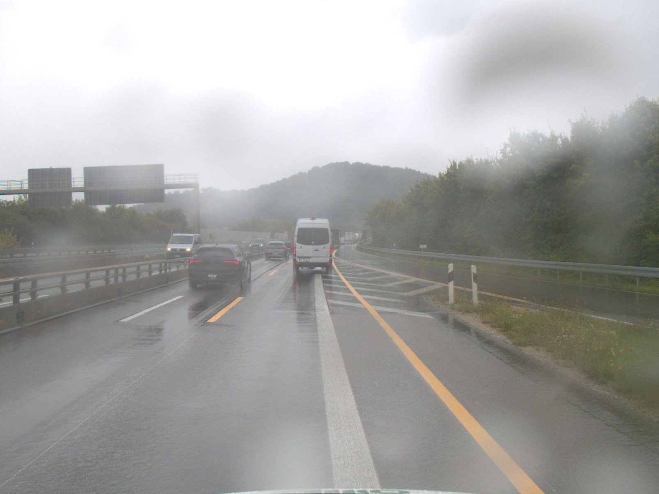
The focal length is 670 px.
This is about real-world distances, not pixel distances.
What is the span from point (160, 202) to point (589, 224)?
176 ft

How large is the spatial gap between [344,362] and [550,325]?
4249 millimetres

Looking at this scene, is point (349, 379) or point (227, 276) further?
point (227, 276)

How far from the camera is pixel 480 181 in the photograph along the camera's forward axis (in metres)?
49.7

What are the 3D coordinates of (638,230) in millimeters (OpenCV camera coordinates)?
(13178, -659, 28513)

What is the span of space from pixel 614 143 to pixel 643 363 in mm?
28172

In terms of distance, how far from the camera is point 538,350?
990 centimetres

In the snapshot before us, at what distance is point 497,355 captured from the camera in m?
9.43

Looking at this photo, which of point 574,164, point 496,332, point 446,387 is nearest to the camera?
point 446,387

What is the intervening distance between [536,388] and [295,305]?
2511 centimetres

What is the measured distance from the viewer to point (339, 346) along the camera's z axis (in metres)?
10.0

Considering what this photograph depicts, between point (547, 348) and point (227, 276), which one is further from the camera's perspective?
point (227, 276)

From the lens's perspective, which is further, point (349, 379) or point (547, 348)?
point (547, 348)

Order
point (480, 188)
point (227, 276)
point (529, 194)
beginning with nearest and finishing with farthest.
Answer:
point (227, 276) < point (529, 194) < point (480, 188)

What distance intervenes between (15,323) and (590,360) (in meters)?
9.07

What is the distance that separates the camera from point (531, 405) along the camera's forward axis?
652cm

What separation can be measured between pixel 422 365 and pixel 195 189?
69351 mm

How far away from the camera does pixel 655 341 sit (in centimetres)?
973

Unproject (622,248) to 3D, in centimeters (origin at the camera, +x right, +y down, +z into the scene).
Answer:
(1287, 4, 2936)

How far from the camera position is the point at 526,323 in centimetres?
1112

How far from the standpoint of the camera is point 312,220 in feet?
106

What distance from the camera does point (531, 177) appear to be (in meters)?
38.1

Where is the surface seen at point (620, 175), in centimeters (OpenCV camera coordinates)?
(1358, -316, 3113)
